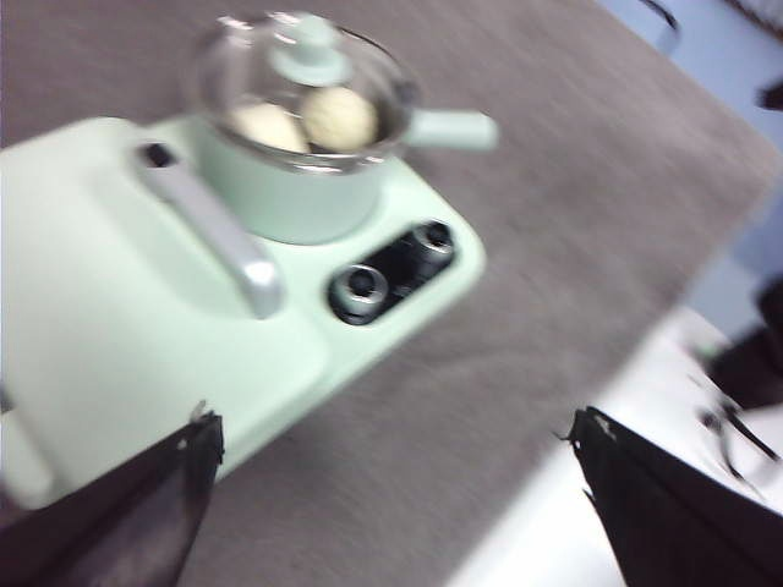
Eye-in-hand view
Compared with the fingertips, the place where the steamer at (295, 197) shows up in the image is higher.
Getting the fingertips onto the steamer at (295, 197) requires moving 7 cm left, 0 cm up and 27 cm forward.
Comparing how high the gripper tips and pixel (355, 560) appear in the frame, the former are higher.
